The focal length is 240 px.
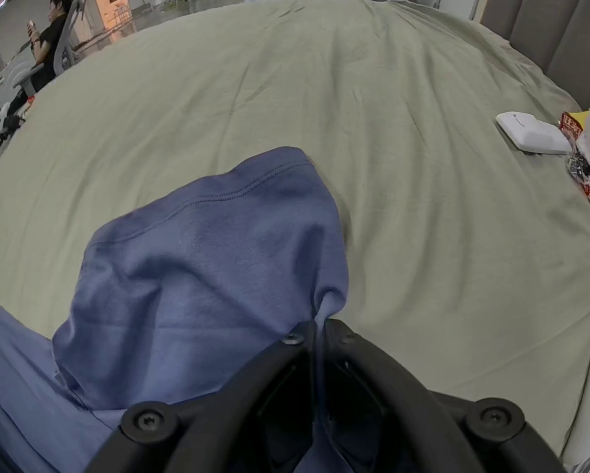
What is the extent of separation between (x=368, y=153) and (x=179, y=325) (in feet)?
0.502

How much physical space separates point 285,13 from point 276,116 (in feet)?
1.137

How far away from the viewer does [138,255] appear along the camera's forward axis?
4.77 inches

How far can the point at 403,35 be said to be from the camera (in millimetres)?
238

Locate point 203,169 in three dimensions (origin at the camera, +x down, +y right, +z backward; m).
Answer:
(-0.044, -0.063, -0.151)

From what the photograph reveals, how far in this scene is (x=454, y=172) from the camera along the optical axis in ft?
0.440

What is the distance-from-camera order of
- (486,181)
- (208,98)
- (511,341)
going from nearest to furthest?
1. (511,341)
2. (486,181)
3. (208,98)

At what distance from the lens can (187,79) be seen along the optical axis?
21.3cm

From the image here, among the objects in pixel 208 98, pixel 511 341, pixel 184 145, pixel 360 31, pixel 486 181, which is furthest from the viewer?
pixel 360 31

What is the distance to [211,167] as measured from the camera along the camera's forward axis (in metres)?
0.151

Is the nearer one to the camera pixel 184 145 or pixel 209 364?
pixel 209 364

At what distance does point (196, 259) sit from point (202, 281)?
0.011 metres

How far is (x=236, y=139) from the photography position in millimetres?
160

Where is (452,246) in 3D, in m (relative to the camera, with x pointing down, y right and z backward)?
(0.007, 0.088, -0.115)

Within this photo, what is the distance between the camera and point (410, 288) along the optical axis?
4.29 inches

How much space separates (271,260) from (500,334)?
134mm

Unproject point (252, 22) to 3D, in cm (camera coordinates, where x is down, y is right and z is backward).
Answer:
(-35.4, -8.5, -29.1)

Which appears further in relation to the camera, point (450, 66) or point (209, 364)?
point (450, 66)

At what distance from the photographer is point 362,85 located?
7.04 inches

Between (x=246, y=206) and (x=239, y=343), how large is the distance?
6.9 cm

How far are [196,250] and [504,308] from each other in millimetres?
173

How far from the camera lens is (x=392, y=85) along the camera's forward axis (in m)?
0.177
